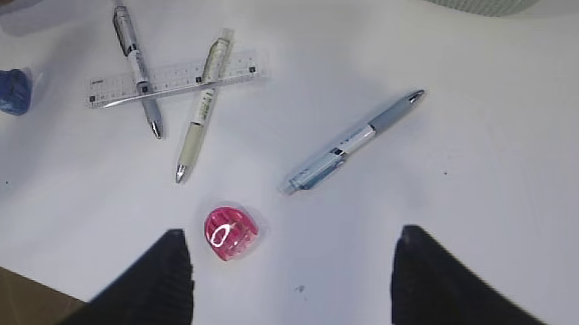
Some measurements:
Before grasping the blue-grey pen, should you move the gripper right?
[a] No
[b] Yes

b

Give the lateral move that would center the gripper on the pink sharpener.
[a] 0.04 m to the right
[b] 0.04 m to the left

b

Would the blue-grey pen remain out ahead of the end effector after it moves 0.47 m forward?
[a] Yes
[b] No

b

